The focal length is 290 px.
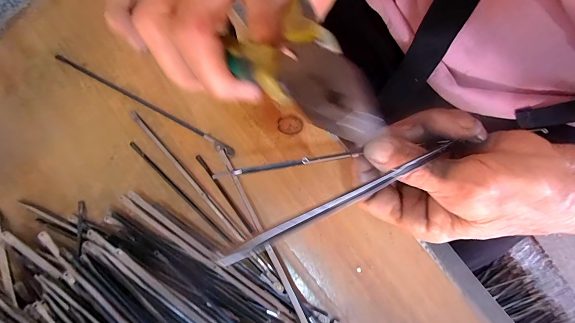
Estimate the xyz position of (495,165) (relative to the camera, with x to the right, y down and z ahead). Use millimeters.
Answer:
(107, 2, 149)

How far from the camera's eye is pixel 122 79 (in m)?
0.242

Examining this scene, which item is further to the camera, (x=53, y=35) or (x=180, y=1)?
(x=53, y=35)

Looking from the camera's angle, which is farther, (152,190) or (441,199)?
(152,190)

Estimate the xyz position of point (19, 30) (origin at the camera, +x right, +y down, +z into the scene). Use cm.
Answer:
(-22.8, -11.2, 24.5)

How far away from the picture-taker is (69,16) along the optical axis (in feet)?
0.829

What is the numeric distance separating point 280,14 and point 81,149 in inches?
7.88

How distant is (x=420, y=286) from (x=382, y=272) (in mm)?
32

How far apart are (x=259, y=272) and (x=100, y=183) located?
14.3 centimetres

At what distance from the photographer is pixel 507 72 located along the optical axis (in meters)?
0.246

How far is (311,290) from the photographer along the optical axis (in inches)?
8.52

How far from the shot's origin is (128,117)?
23.6 centimetres

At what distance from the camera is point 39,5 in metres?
0.249

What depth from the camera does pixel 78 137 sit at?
9.10 inches

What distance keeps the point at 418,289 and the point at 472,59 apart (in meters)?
0.202

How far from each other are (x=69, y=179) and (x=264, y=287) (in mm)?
173

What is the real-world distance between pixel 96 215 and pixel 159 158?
6.3cm

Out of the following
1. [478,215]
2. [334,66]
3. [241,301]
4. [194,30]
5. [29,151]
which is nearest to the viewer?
[334,66]

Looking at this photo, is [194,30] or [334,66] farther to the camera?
[194,30]

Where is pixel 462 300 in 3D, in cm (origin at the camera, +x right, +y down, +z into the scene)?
(13.4, 10.7, 22.0)

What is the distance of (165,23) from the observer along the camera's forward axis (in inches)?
5.06

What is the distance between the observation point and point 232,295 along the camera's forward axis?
0.685ft

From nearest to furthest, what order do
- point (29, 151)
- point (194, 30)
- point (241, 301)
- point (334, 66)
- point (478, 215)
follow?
point (334, 66), point (194, 30), point (478, 215), point (241, 301), point (29, 151)
